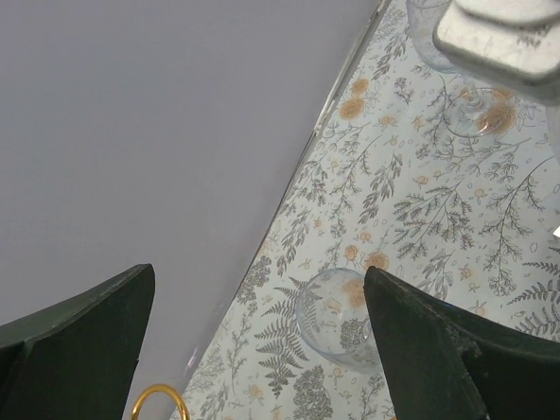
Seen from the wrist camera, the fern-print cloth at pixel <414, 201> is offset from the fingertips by 189 mm right.
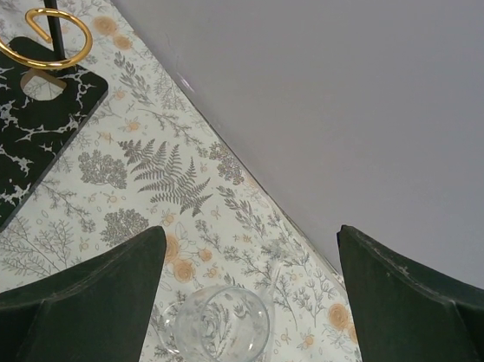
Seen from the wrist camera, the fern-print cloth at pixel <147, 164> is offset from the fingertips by 159 mm left.
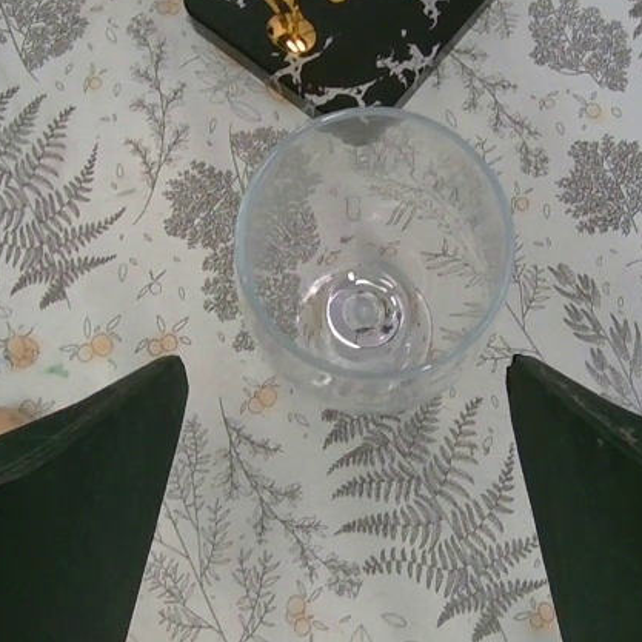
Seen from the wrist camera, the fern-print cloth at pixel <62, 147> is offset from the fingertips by 168 mm left.
